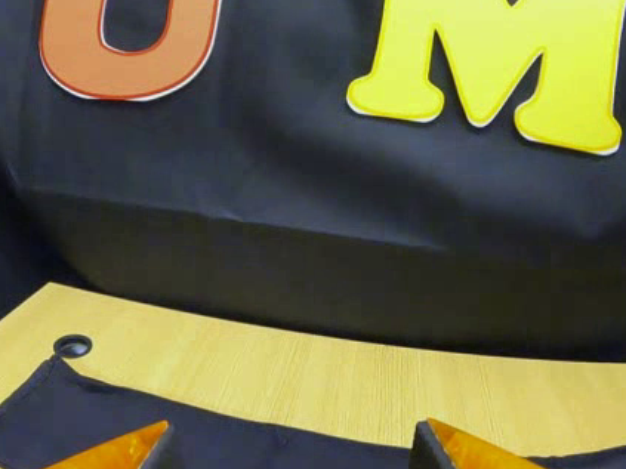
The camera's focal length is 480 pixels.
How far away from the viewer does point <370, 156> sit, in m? 0.568 m
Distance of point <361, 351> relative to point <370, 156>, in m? 0.313 m
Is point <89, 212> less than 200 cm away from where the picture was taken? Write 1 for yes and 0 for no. 1
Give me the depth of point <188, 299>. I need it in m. 0.686 m
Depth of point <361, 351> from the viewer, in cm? 65.8 cm
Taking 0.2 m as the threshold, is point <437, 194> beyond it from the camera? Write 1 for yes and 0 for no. 1
